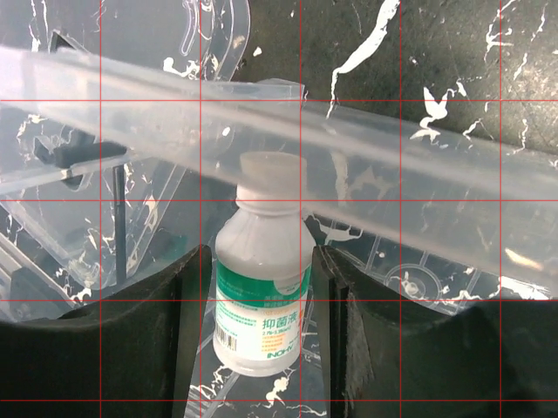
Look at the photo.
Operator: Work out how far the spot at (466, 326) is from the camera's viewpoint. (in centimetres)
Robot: Approximately 3.7 centimetres.
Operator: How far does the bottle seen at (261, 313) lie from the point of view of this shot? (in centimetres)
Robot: Approximately 14.1 centimetres.
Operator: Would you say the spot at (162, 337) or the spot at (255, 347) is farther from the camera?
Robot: The spot at (255, 347).
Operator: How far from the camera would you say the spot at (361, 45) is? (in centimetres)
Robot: Approximately 13.9 centimetres.
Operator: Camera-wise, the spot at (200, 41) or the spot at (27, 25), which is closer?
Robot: The spot at (200, 41).
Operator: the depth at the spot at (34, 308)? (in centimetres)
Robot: Approximately 32.5 centimetres.
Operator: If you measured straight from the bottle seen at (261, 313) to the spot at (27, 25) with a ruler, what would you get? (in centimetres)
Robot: Approximately 23.1 centimetres.
